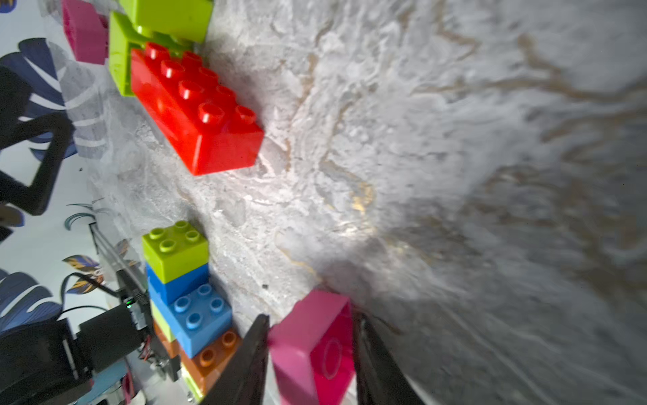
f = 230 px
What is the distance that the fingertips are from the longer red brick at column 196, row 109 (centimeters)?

9.6

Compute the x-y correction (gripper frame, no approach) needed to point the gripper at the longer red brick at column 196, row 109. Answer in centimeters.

4.7 to the left, 7.7 up

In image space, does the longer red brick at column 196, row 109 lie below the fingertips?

no

